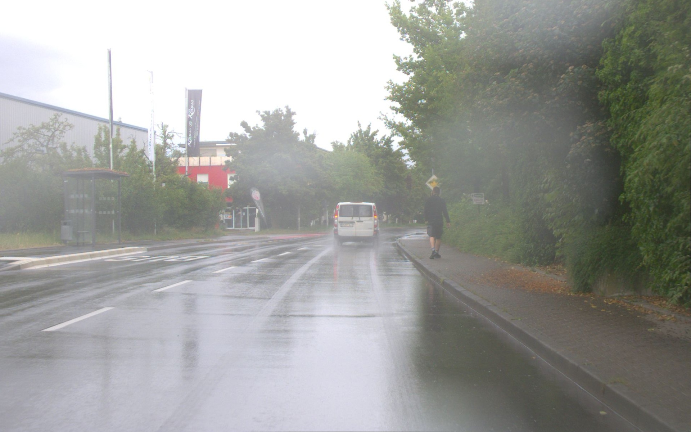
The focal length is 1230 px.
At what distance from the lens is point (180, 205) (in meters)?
56.8

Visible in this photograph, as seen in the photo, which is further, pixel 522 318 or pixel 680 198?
pixel 522 318

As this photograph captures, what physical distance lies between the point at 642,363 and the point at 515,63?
754cm

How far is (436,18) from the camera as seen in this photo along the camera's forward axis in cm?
4320

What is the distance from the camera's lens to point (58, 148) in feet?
176

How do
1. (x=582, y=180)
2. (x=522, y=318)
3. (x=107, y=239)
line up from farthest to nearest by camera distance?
1. (x=107, y=239)
2. (x=582, y=180)
3. (x=522, y=318)

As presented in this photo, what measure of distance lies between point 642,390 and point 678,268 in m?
5.06

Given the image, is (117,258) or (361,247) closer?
(117,258)

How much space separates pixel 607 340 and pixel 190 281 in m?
11.2

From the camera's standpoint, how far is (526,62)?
17.0 m

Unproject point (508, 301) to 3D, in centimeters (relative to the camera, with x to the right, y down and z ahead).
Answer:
(228, 123, 1702)

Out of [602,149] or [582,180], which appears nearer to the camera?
[602,149]

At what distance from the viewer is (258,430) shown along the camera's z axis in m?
8.20

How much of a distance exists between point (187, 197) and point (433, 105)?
59.6 feet

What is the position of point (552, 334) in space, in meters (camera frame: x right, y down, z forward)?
(2.13, 1.25, 12.58)

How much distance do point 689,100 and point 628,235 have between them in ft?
21.6

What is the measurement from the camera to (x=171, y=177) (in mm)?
53724

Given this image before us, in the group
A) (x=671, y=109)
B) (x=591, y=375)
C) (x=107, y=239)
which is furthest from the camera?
(x=107, y=239)

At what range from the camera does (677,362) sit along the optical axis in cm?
1036

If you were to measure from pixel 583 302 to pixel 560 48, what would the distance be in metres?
3.40

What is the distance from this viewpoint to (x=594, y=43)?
52.7ft

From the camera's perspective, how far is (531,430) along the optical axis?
8.21m

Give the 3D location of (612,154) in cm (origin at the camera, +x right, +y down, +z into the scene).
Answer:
(353, -75, 1619)
